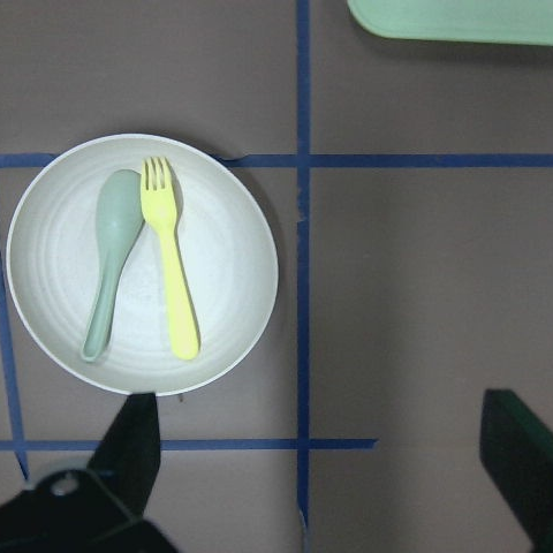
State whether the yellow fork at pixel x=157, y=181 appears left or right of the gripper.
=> Left for the yellow fork at pixel x=157, y=181.
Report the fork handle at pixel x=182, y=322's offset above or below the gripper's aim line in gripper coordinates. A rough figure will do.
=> Move the gripper 5 centimeters down.
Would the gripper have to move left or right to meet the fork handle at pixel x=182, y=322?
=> The fork handle at pixel x=182, y=322? left.
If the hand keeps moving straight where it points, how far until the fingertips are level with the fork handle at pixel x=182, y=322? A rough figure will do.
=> Something like 26 centimeters.
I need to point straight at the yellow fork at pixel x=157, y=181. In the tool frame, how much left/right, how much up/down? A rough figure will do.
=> Shift 11 centimeters left and 6 centimeters up.
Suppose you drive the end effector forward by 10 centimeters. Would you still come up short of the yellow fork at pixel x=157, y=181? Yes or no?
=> Yes.
